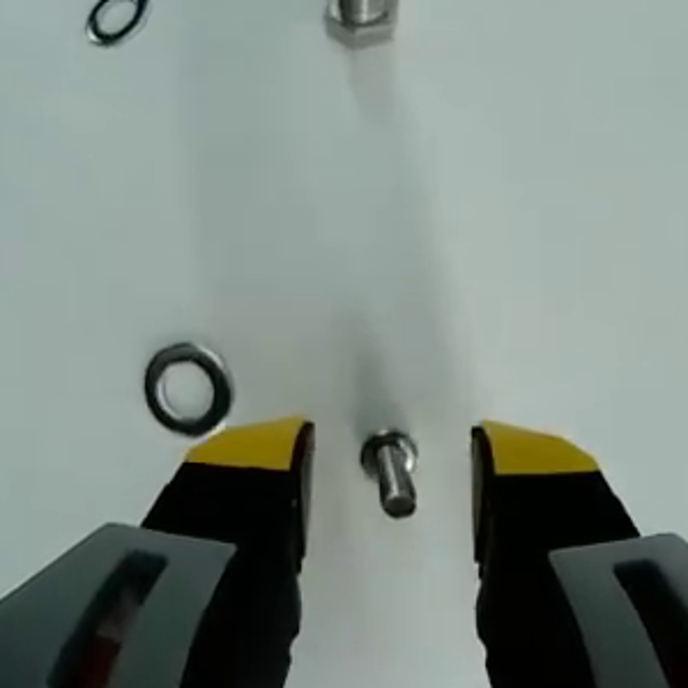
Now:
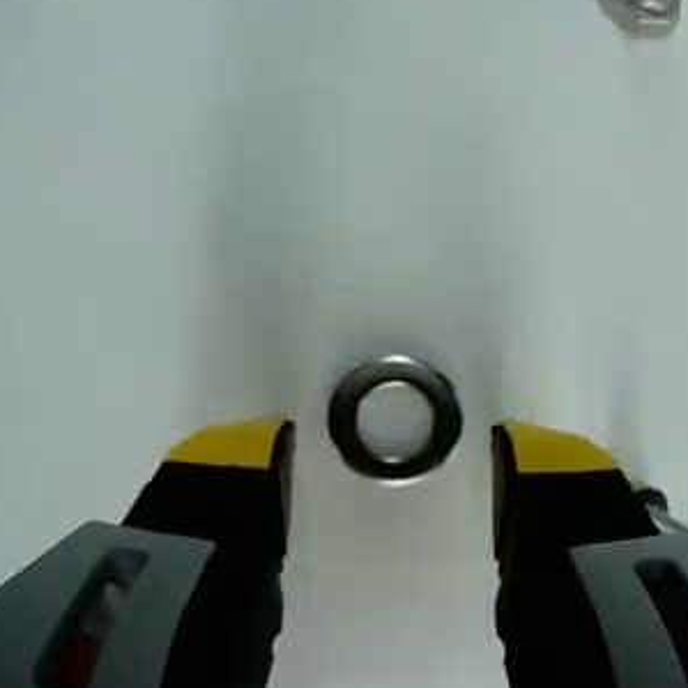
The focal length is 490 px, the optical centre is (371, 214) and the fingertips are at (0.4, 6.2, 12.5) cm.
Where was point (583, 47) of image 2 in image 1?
[319, 73]
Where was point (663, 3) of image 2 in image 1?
[374, 12]
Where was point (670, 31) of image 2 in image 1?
[390, 34]
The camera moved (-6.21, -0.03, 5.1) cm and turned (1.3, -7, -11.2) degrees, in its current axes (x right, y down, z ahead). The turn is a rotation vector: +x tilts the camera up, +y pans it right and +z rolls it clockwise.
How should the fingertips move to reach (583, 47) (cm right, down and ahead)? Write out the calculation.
In image 1: (319, 73)
Lens distortion: too large to triangulate
Estimated depth ≈ 14.9 cm
Right of the camera ≈ 7.2 cm
Down from the camera ≈ -5.7 cm
From the fingertips = (right, down, depth) - fingertips = (7.2, -5.7, 14.9) - (0.4, 6.2, 12.5) = (6.8, -11.9, 2.4) cm
Between the fingers? no
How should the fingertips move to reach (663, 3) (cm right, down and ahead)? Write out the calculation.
In image 1: (374, 12)
Lens distortion: too large to triangulate
Estimated depth ≈ 13.5 cm
Right of the camera ≈ 10.0 cm
Down from the camera ≈ -7.3 cm
From the fingertips = (right, down, depth) - fingertips = (10.0, -7.3, 13.5) - (0.4, 6.2, 12.5) = (9.6, -13.5, 1.0) cm
Between the fingers? no
